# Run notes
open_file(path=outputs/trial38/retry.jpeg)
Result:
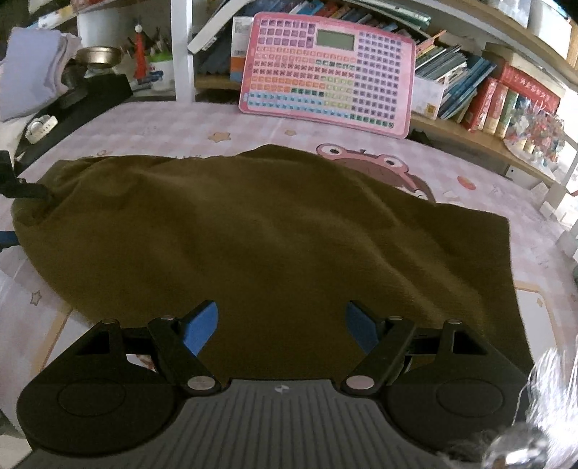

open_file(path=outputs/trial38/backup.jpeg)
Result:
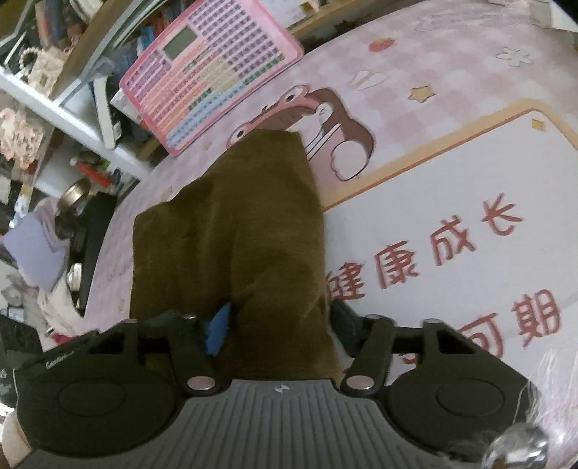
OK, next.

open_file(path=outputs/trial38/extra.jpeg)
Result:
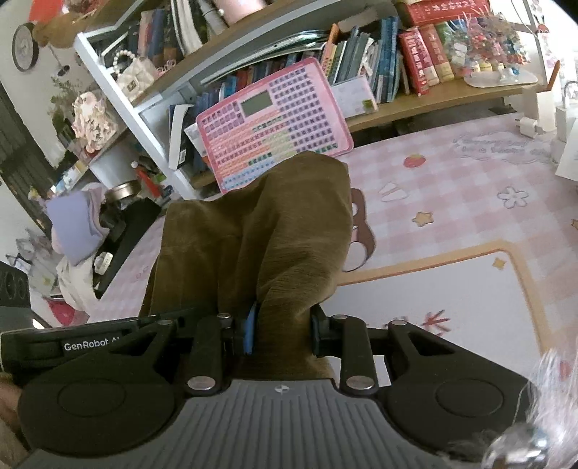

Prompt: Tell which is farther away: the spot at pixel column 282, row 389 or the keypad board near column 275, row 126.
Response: The keypad board near column 275, row 126.

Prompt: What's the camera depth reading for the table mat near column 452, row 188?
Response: 336 mm.

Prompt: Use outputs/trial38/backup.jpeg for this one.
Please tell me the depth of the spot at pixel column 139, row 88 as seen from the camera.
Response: 403 mm.

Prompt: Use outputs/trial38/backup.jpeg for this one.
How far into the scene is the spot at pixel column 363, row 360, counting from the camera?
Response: 67 mm.

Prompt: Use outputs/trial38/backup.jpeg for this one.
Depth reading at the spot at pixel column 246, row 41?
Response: 362 mm.

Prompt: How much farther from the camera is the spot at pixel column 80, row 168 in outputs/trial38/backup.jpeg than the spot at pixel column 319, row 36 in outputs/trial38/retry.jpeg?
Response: 172 mm.

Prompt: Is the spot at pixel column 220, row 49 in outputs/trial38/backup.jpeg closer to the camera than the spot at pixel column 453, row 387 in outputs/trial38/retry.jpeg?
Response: No.

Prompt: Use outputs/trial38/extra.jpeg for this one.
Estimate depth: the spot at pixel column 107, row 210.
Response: 733 mm.

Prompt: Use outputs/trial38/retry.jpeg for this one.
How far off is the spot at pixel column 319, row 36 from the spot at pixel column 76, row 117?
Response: 513 mm.

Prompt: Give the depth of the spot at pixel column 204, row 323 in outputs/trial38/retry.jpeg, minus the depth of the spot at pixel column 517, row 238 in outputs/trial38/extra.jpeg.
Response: -130 mm.

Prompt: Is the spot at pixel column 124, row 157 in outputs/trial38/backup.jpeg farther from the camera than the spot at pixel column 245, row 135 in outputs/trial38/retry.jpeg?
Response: Yes.

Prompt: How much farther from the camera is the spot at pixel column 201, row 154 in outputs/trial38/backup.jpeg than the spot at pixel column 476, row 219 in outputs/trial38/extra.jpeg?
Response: 172 mm.

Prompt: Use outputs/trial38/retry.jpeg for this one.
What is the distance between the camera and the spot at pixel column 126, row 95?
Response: 498 mm.

